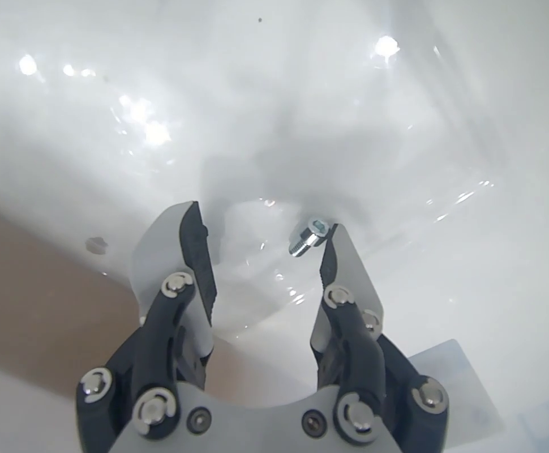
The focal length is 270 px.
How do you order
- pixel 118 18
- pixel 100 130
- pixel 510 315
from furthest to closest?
pixel 510 315
pixel 100 130
pixel 118 18

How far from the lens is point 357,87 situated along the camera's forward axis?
0.339 feet

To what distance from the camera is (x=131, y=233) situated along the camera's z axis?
133 millimetres

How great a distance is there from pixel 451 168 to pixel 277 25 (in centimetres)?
9.1

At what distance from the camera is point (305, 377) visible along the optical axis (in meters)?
0.22

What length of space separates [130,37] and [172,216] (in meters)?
0.06

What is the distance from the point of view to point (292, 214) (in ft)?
0.44

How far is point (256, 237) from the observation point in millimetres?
140

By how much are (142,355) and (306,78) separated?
10.5cm

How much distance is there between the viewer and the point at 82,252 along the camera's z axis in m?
0.13

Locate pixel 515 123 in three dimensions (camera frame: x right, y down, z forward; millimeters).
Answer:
(95, -41, 114)

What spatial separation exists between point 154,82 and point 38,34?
4.3 cm

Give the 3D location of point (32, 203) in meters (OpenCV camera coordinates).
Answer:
(-0.118, -0.012, 0.115)

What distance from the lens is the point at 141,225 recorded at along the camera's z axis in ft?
0.43

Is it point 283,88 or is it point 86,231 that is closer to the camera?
point 283,88

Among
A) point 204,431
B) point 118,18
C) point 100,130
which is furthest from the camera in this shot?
point 100,130

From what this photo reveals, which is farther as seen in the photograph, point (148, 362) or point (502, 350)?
point (502, 350)

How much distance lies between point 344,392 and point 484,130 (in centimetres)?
11.4

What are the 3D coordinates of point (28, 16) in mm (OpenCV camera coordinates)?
(-83, -73, 78)

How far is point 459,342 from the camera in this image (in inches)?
8.21

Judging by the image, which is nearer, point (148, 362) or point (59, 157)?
point (148, 362)

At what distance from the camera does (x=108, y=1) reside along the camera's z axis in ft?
0.26

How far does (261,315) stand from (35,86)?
6.33 inches
